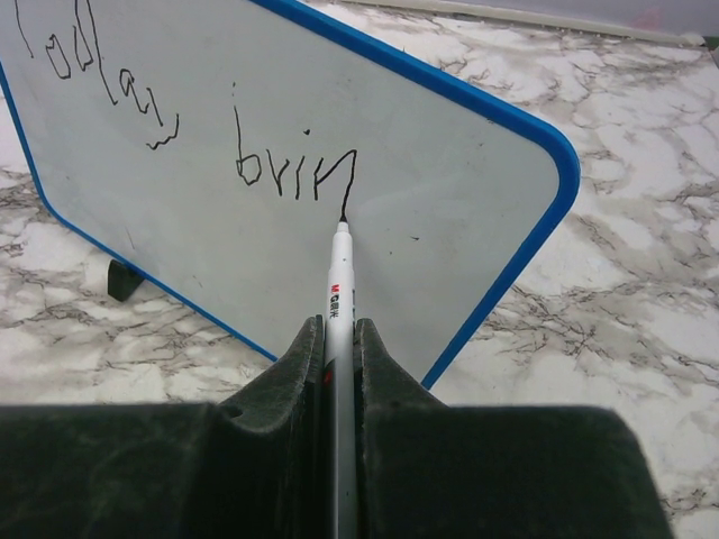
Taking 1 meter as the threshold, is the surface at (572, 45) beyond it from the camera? No.
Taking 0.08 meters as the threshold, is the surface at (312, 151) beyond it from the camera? Yes.
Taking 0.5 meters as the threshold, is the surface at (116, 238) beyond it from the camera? No.
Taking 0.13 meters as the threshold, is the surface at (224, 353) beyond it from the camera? Yes.
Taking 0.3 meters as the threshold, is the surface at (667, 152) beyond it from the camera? Yes.
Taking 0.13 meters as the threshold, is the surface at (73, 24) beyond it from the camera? Yes.
